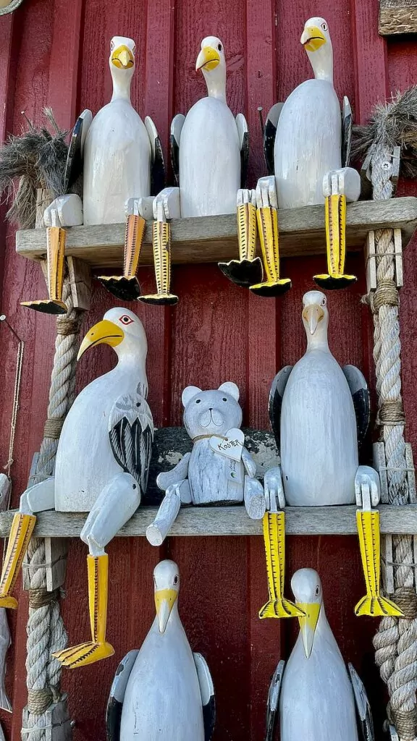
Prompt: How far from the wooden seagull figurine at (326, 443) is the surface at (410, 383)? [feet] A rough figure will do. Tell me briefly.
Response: That's roughly 1 foot.

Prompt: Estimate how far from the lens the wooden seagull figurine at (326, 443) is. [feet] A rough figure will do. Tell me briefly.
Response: Looks like 5 feet.

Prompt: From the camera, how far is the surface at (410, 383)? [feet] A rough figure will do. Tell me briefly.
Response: It's about 5 feet away.

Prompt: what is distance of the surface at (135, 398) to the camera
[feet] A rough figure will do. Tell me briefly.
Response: Looks like 5 feet.

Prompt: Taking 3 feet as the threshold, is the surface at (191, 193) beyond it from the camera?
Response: yep

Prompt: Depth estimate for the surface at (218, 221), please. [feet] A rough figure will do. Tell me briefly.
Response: 5 feet from the camera.

